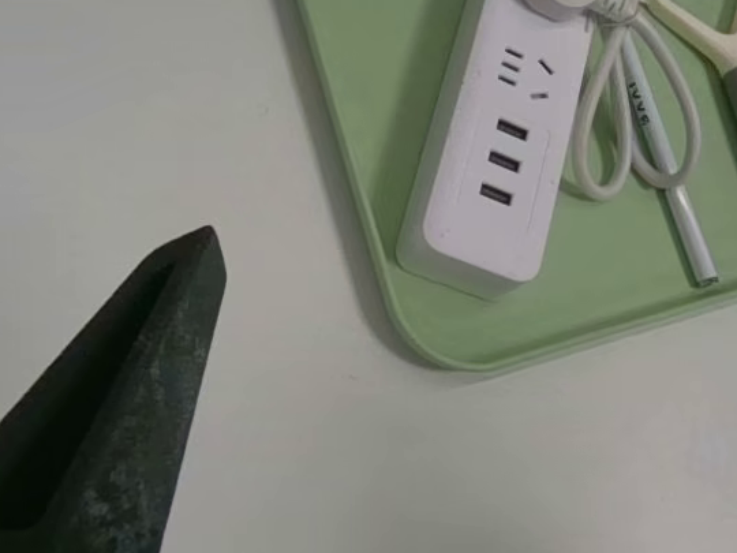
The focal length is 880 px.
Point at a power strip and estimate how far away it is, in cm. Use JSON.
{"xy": [474, 236], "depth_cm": 31.8}
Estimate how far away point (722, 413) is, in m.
0.383
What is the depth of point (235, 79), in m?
0.330
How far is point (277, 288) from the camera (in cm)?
31.8
